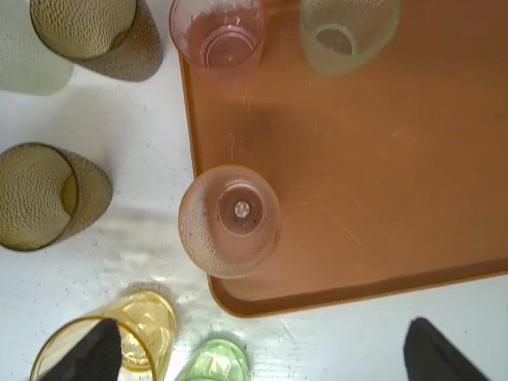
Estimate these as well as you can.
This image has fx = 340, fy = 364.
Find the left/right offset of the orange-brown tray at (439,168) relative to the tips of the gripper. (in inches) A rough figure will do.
To line the gripper up with the orange-brown tray at (439,168), it needs to move 7 in to the right.
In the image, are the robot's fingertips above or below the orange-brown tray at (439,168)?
In the image, the robot's fingertips are below the orange-brown tray at (439,168).
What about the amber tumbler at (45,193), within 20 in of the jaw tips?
Yes.
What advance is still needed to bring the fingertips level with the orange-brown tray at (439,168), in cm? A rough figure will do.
Along where the gripper points, the separation between its tips and the orange-brown tray at (439,168) is 21 cm.
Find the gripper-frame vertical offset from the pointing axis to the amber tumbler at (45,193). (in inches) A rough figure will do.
The TCP, moving up or down in the gripper's frame to center on the amber tumbler at (45,193), needs to go 3 in down.
